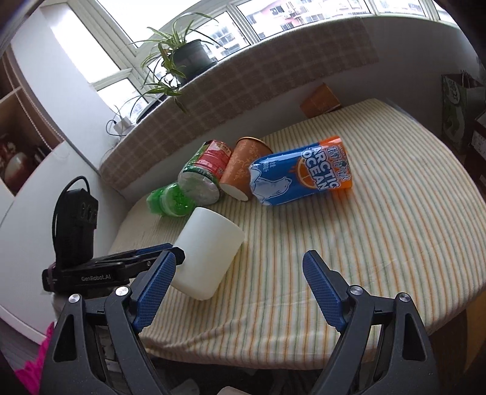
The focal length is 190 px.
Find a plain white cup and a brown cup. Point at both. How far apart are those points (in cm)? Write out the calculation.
Plain white cup: pixel (210, 240), depth ≈ 19.8 cm
Brown cup: pixel (250, 148), depth ≈ 27.2 cm
Gap across the image ≈ 13.1 cm
Depth gap = 27.2 − 19.8 = 7.4 cm
Distance = √(gap across the image² + depth gap²) = √(13.1² + 7.4²) = 15.0 cm
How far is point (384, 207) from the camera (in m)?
0.16
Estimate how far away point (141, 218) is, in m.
0.48
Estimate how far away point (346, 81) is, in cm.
31.0
